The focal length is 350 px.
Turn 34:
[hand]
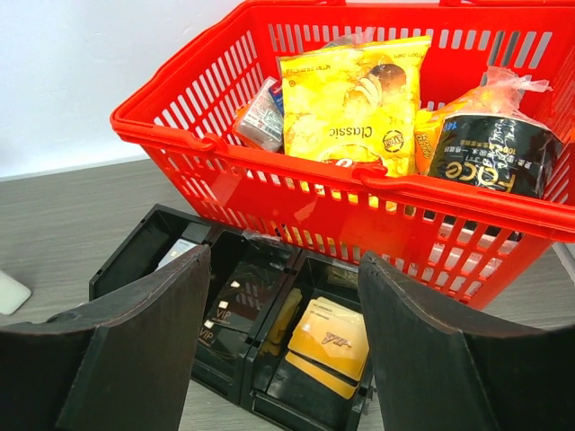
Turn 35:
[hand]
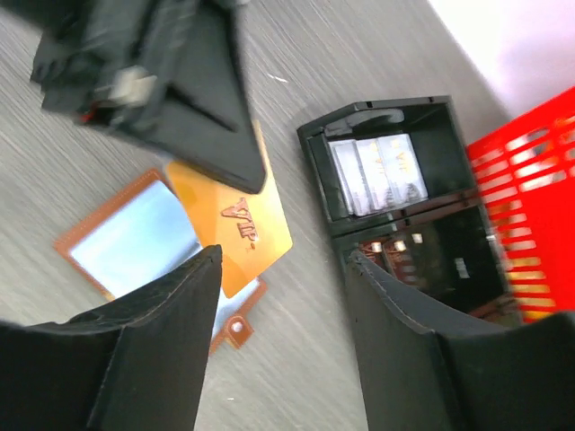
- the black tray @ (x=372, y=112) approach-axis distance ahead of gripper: 230 mm.
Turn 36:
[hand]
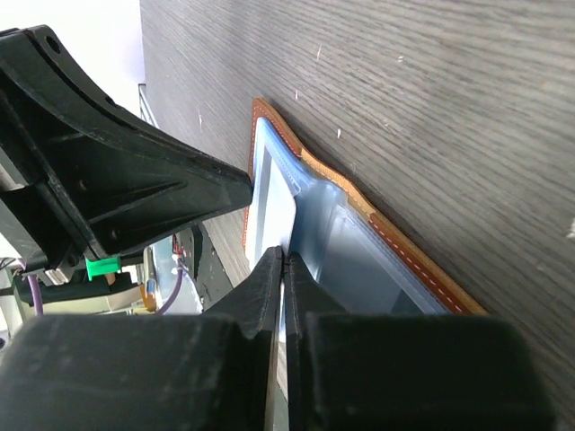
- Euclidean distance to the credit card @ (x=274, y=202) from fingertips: 25 mm.
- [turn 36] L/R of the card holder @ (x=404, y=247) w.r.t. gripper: Right.
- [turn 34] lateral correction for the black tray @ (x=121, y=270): Left: 225 mm.
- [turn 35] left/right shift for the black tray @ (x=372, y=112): Right: 88 mm.
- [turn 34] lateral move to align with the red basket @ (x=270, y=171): Left: 14 mm.
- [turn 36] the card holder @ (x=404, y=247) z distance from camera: 102 mm.
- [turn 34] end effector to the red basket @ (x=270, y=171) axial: 141 mm.
